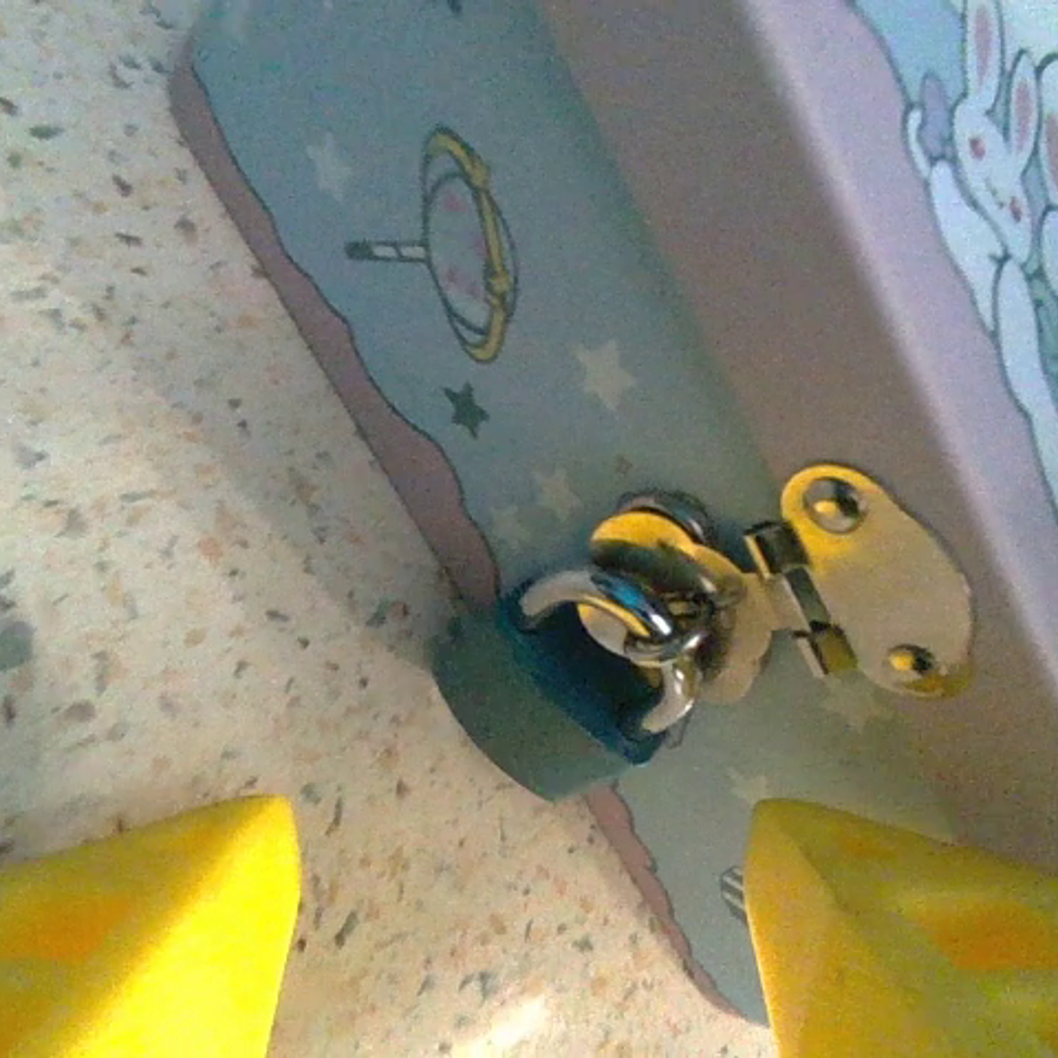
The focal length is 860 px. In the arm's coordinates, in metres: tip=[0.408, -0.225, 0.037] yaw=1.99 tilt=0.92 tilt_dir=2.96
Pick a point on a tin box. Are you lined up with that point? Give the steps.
Tin box: pixel (684, 265)
Where the gripper would land if it went straight down: (412, 825)
Offset right in the image ≈ -0.011 m (as if seen from straight overhead; perspective puts the point's pixel right of the landing spot)
Offset up in the image ≈ 0.047 m
Image right, in the arm's axes = (cos(yaw), sin(yaw)) = (cos(1.99), sin(1.99)) = (-0.407, 0.913)
Image up, in the arm's axes = (-sin(yaw), cos(yaw)) = (-0.913, -0.407)
Move = offset right × image right + offset up × image up = -0.011 × (-0.407, 0.913) + 0.047 × (-0.913, -0.407) = (-0.038, -0.029) m
Target = tip + move = (0.408, -0.225) + (-0.038, -0.029) = (0.370, -0.254) m
Length of the move = √((-0.038)² + (-0.029)²) = 0.048 m
Lined up (within 0.02 m)? 0.048 ≥ 0.02, so no
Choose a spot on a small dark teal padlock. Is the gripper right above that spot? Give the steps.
Small dark teal padlock: pixel (549, 702)
Where the gripper would land if it went straight down: (412, 825)
Offset right in the image ≈ 0.004 m
Offset up in the image ≈ 0.015 m
Image right, in the arm's axes = (cos(yaw), sin(yaw)) = (cos(1.99), sin(1.99)) = (-0.407, 0.913)
Image up, in the arm's axes = (-sin(yaw), cos(yaw)) = (-0.913, -0.407)
Move = offset right × image right + offset up × image up = 0.004 × (-0.407, 0.913) + 0.015 × (-0.913, -0.407) = (-0.015, -0.002) m
Target = tip + move = (0.408, -0.225) + (-0.015, -0.002) = (0.393, -0.227) m
Length of the move = √((-0.015)² + (-0.002)²) = 0.015 m
Lined up (within 0.02 m)? 0.015 < 0.02, so yes
